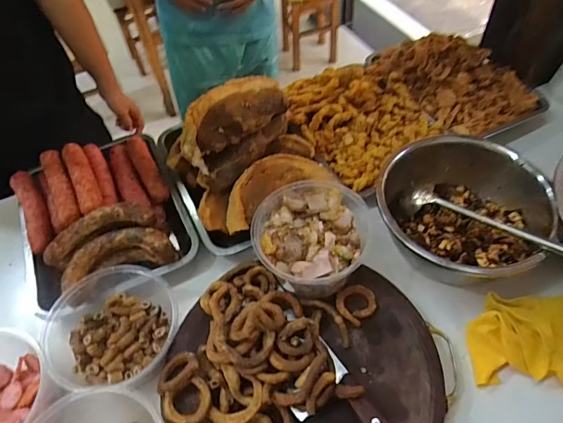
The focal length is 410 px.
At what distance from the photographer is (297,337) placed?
1.718ft

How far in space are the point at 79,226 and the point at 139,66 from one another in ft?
6.651

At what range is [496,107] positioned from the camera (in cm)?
85.4

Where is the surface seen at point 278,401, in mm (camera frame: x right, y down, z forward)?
(-3, 231, 501)

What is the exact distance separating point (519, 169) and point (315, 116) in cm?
38.3

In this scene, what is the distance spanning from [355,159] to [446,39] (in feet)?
1.305

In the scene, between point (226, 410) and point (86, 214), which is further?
point (86, 214)

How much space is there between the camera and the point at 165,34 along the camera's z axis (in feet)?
3.637

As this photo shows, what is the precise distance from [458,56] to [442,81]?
7.6 cm

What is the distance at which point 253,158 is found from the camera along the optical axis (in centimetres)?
75.5

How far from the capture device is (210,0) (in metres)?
1.029

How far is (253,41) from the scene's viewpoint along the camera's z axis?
1162 mm

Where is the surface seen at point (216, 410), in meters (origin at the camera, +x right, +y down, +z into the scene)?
(-0.080, 0.248, 0.518)

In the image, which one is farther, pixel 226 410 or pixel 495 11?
pixel 495 11

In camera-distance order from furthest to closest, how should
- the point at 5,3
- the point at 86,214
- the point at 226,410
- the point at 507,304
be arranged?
the point at 5,3
the point at 86,214
the point at 507,304
the point at 226,410

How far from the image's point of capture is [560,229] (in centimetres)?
57.0

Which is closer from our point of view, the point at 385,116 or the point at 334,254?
the point at 334,254

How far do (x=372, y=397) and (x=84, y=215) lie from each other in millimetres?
516

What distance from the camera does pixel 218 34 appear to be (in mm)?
1102

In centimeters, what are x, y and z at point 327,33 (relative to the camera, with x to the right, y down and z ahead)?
(27.8, -105.7, 244.0)

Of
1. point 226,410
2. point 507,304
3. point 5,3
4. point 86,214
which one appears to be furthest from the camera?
point 5,3

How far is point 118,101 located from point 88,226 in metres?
0.445

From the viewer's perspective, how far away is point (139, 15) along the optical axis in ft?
5.893
